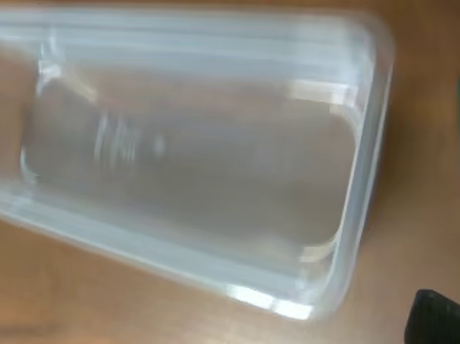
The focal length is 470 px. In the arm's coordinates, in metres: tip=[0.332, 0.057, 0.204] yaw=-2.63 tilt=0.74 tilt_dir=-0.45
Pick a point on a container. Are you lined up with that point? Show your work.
Container: pixel (159, 134)
Going straight down, the gripper lands at: (342, 263)
Offset right in the picture ≈ -0.125 m
Offset up in the picture ≈ 0.091 m
Picture right, in the arm's axes = (cos(yaw), sin(yaw)) = (cos(-2.63), sin(-2.63)) = (-0.872, -0.490)
Picture up, in the arm's axes = (-sin(yaw), cos(yaw)) = (0.490, -0.872)
Move = offset right × picture right + offset up × picture up = -0.125 × (-0.872, -0.490) + 0.091 × (0.490, -0.872) = (0.154, -0.018) m
New position = tip + move = (0.332, 0.057) + (0.154, -0.018) = (0.486, 0.039) m
Distance to move = √(0.154² + (-0.018)²) = 0.155 m
Lined up (within 0.02 m)? 0.155 ≥ 0.02, so no
